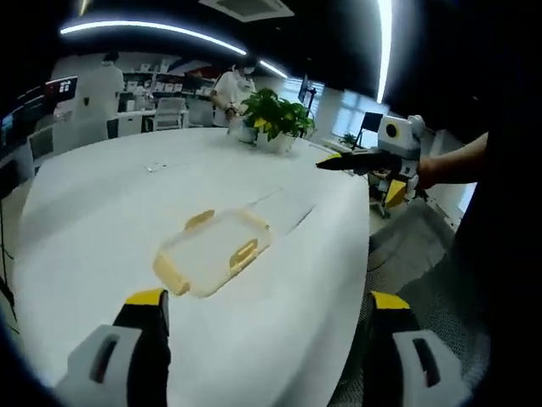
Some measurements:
Q: Tell me how far into the scene pixel (x=306, y=161) sits, measured from the camera. In metres, please.
A: 0.954 metres
Q: At what distance from the camera does the potted plant at (x=276, y=118) appear? In metres, please.
A: 0.795 metres
Q: Using depth, how far is the potted plant at (x=276, y=118) from pixel (x=306, y=161)? In metres, please.
A: 0.291 metres
Q: Roughly how far is pixel (x=210, y=271) from pixel (x=192, y=106) in the actual scene? In metres, please.
A: 2.965 metres
